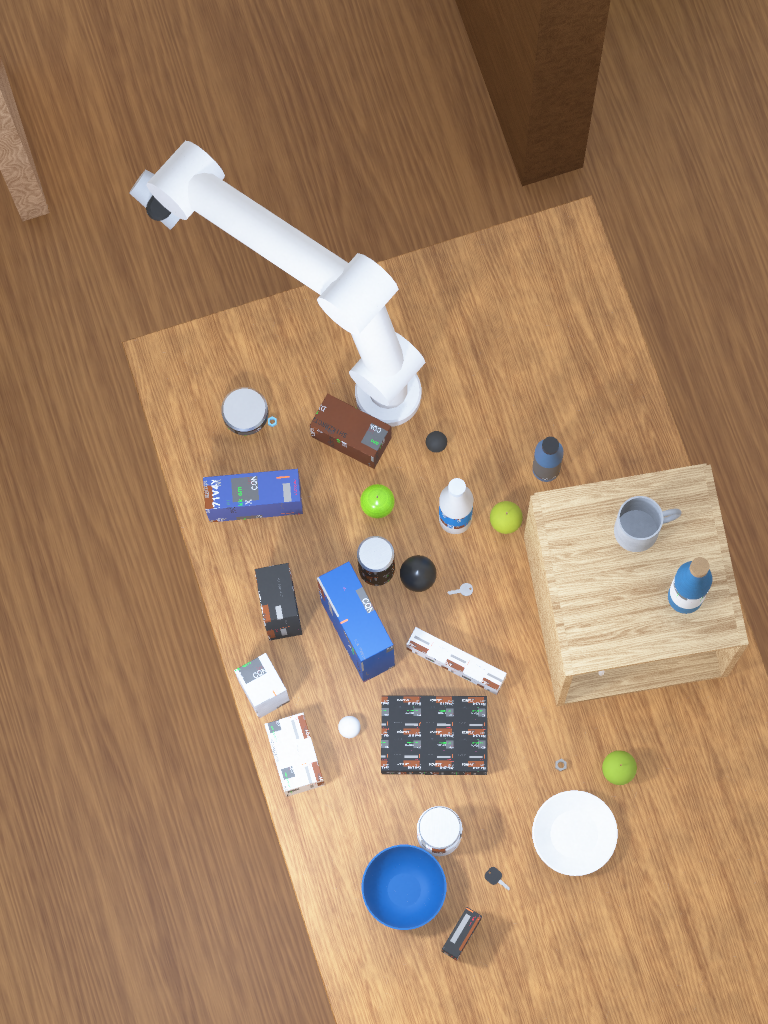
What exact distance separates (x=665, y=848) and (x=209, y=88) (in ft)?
7.170

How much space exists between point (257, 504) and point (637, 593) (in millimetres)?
719

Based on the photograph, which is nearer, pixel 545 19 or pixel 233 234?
pixel 233 234

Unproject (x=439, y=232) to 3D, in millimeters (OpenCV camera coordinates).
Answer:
(123, -621, 5657)

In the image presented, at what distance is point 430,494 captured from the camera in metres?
4.650

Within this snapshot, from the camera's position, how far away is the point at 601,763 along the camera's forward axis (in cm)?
452.7

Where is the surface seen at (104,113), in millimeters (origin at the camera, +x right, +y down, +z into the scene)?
(-630, -898, 5737)

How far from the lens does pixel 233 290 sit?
18.477ft

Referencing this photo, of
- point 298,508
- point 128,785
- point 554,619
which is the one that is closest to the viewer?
point 554,619

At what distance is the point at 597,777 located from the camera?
178.00 inches

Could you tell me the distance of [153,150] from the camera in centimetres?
571.4

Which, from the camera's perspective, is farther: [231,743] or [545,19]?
[231,743]

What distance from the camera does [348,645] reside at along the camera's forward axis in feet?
14.662

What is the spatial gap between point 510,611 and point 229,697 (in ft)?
3.319

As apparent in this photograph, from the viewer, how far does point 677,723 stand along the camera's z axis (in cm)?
454.2

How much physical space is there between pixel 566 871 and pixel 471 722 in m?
0.309

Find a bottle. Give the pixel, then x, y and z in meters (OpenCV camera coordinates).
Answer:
[455,507], at (0.126, -0.008, 4.475)

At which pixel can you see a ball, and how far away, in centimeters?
(418,573), 454.7 centimeters

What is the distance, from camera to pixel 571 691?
4546 millimetres
